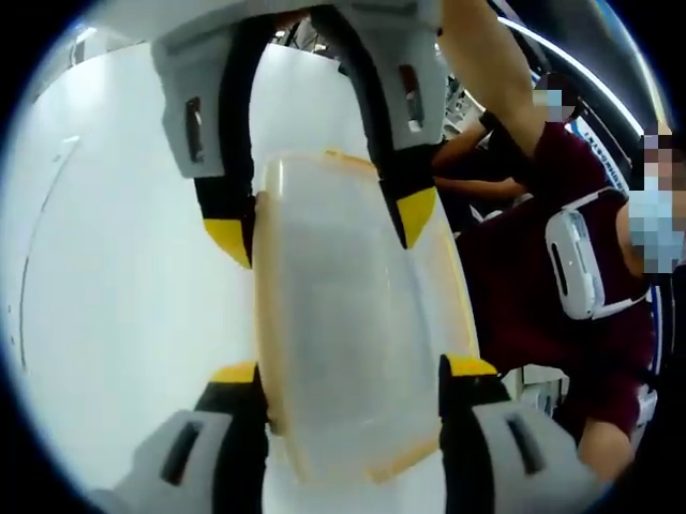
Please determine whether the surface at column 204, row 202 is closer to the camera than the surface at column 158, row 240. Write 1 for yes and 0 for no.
1
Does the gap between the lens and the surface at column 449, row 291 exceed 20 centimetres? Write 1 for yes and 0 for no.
1
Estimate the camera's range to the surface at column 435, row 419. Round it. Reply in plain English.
The depth of the surface at column 435, row 419 is 18 centimetres.
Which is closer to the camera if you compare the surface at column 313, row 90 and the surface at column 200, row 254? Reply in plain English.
Looking at the surface at column 313, row 90 and the surface at column 200, row 254, what sits nearer the lens is the surface at column 200, row 254.
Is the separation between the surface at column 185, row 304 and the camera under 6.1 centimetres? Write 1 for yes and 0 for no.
0
